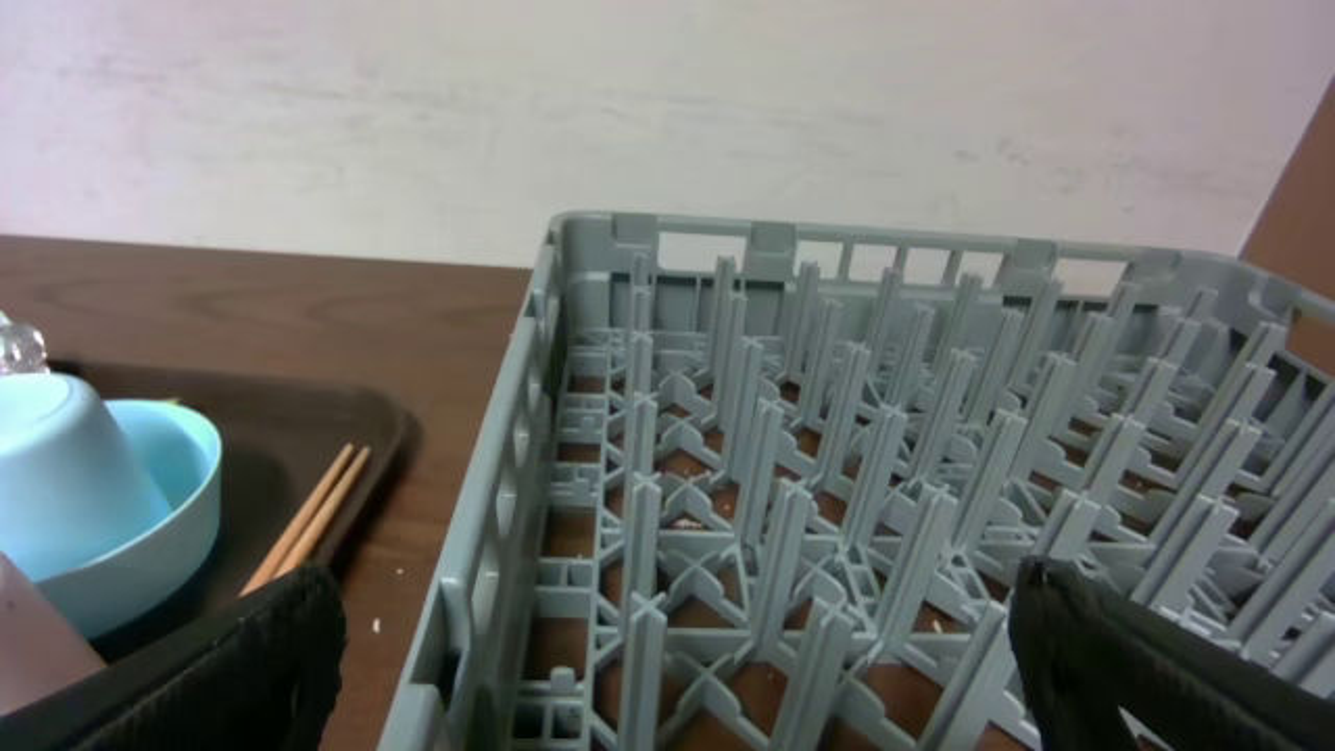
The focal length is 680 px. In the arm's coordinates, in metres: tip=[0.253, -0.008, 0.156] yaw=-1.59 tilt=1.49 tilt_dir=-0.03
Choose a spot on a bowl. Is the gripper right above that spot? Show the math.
Bowl: at (105, 593)
Spot straight below the gripper: below the image
Gap right in the image ≈ -0.205 m
Gap up in the image ≈ 0.114 m
Image right, in the arm's axes = (cos(yaw), sin(yaw)) = (cos(-1.59), sin(-1.59)) = (-0.019, -1.000)
Image up, in the arm's axes = (-sin(yaw), cos(yaw)) = (1.000, -0.019)
Move = gap right × image right + gap up × image up = -0.205 × (-0.019, -1.000) + 0.114 × (1.000, -0.019) = (0.118, 0.203) m
New position = tip + move = (0.253, -0.008) + (0.118, 0.203) = (0.371, 0.195) m
Distance to move = √(0.118² + 0.203²) = 0.235 m
Lined up (within 0.02 m)? 0.235 ≥ 0.02, so no
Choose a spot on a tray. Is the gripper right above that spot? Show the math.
Tray: at (284, 420)
Spot straight below the gripper: below the image
Gap right in the image ≈ -0.213 m
Gap up in the image ≈ 0.261 m
Image right, in the arm's axes = (cos(yaw), sin(yaw)) = (cos(-1.59), sin(-1.59)) = (-0.019, -1.000)
Image up, in the arm's axes = (-sin(yaw), cos(yaw)) = (1.000, -0.019)
Move = gap right × image right + gap up × image up = -0.213 × (-0.019, -1.000) + 0.261 × (1.000, -0.019) = (0.265, 0.208) m
New position = tip + move = (0.253, -0.008) + (0.265, 0.208) = (0.518, 0.200) m
Distance to move = √(0.265² + 0.208²) = 0.337 m
Lined up (within 0.02 m)? 0.337 ≥ 0.02, so no
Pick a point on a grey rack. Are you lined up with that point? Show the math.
Grey rack: at (891, 416)
Spot straight below the gripper: below the image
Gap right in the image ≈ 0.104 m
Gap up in the image ≈ 0.183 m
Image right, in the arm's axes = (cos(yaw), sin(yaw)) = (cos(-1.59), sin(-1.59)) = (-0.019, -1.000)
Image up, in the arm's axes = (-sin(yaw), cos(yaw)) = (1.000, -0.019)
Move = gap right × image right + gap up × image up = 0.104 × (-0.019, -1.000) + 0.183 × (1.000, -0.019) = (0.181, -0.107) m
New position = tip + move = (0.253, -0.008) + (0.181, -0.107) = (0.434, -0.115) m
Distance to move = √(0.181² + (-0.107)²) = 0.210 m
Lined up (within 0.02 m)? 0.210 ≥ 0.02, so no
